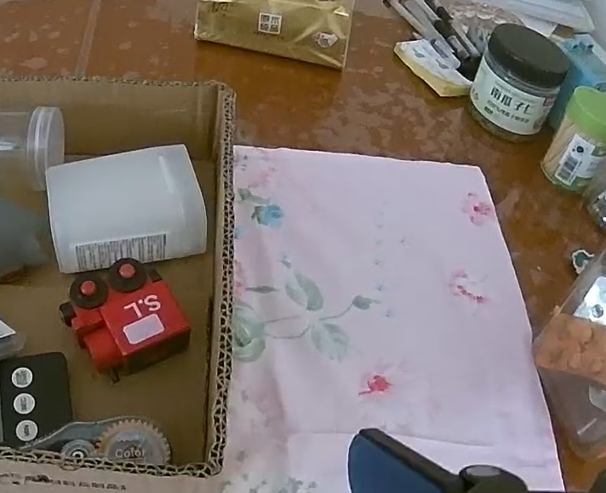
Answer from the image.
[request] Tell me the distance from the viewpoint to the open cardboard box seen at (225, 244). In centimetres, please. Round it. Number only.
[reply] 29
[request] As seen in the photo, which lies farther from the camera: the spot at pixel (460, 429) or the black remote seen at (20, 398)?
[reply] spot at pixel (460, 429)
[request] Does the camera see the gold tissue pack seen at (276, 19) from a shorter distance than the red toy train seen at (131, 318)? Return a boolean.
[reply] false
